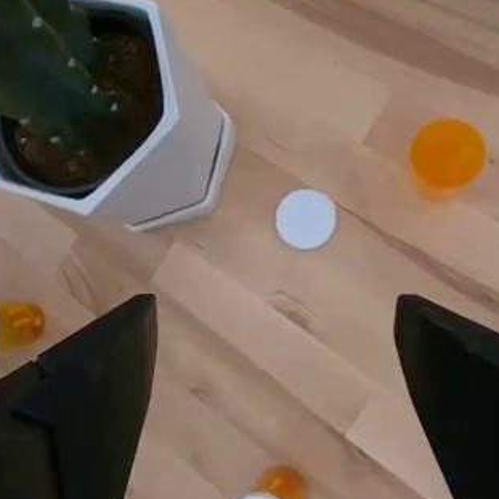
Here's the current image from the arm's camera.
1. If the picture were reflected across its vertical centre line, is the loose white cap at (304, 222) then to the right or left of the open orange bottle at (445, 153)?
right
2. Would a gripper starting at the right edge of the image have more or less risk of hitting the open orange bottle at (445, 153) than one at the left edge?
more
